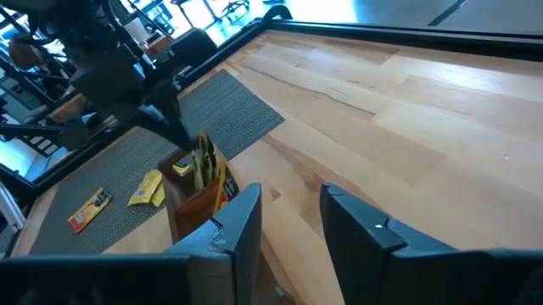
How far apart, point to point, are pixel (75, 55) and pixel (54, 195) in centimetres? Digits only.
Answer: 51.2
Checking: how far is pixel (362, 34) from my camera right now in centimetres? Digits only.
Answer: 46.1
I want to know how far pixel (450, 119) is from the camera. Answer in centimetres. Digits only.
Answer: 27.3
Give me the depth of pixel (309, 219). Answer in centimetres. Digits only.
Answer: 26.8
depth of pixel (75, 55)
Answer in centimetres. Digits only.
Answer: 24.9
